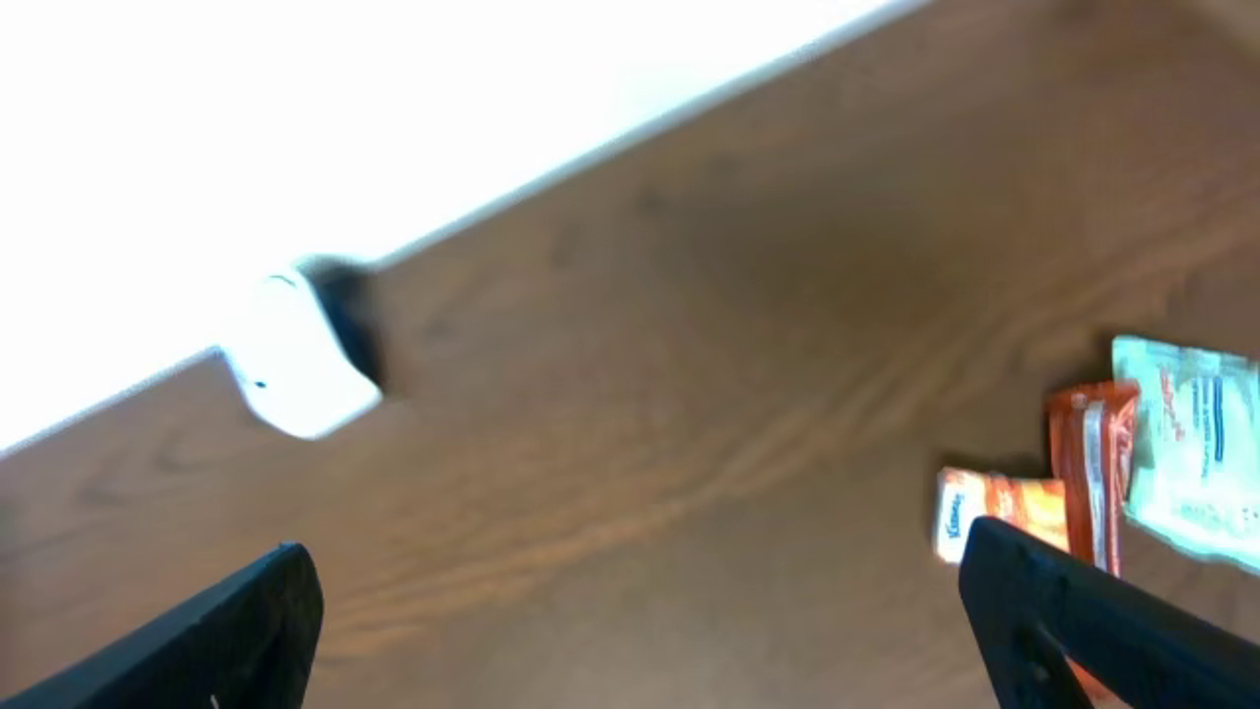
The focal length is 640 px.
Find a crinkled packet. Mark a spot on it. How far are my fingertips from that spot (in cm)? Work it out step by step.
Where the fingertips would meet: pixel (623, 586), depth ≈ 9.5 cm
Crinkled packet: pixel (1196, 453), depth ≈ 36.0 cm
Ahead = object depth - fingertip depth = 36.0 - 9.5 = 26.5 cm
Right of the fingertips ≈ 32.6 cm
Down from the fingertips ≈ 2.3 cm
Distance = sqrt(ahead^2 + right^2 + down^2) = sqrt(26.5^2 + 32.6^2 + 2.3^2) = 42.1 cm
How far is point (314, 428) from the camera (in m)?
0.56
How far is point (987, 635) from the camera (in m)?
0.09
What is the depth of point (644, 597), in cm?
45.3
